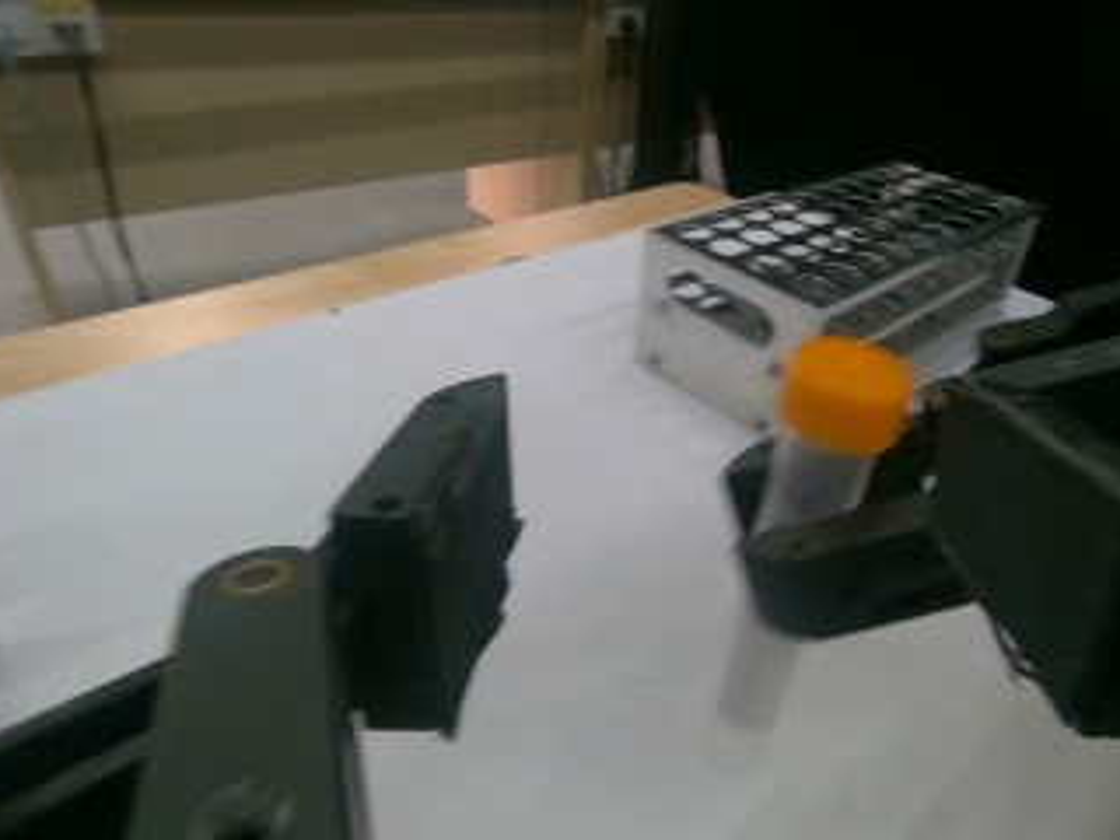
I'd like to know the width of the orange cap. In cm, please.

For the orange cap, the width is 2.0 cm.

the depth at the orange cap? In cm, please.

From where the picture was taken, the orange cap is about 12.4 cm away.

